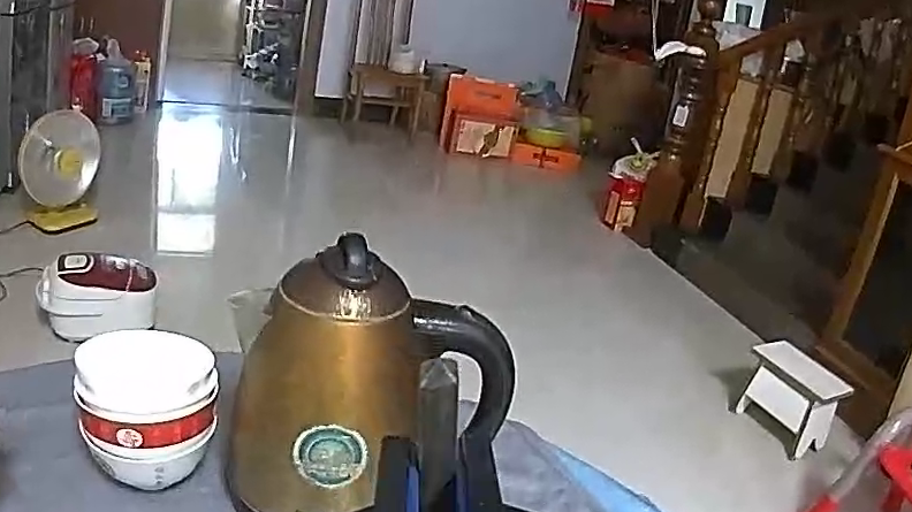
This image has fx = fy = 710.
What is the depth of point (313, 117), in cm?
458.9
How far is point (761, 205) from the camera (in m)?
3.160
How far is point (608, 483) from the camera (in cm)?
65.4
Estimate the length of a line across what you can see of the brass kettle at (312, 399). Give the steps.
Actual span ~ 21.3 cm
Edges: (228, 450), (467, 307)
Span in the image = sqrt((467 - 228)**2 + (450 - 307)**2) = 279 px
